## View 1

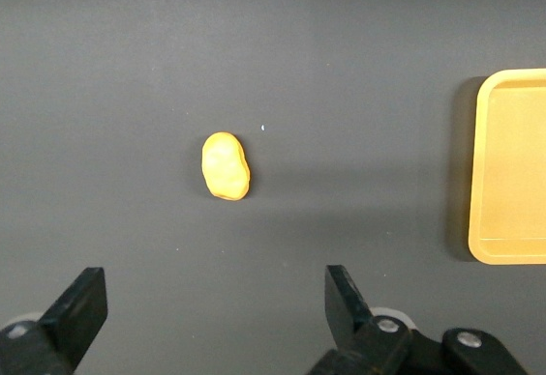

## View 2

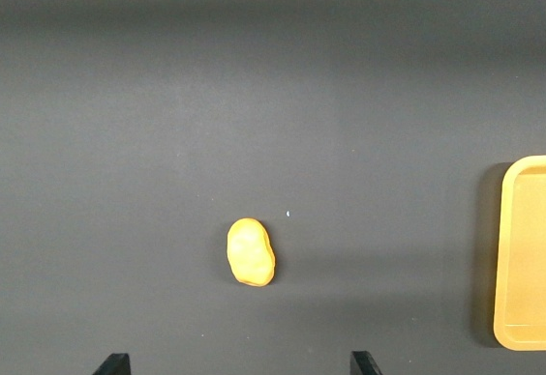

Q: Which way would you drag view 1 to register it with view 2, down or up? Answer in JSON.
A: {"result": "down"}
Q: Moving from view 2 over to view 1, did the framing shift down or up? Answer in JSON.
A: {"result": "down"}
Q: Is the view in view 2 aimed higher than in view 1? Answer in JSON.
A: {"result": "yes"}
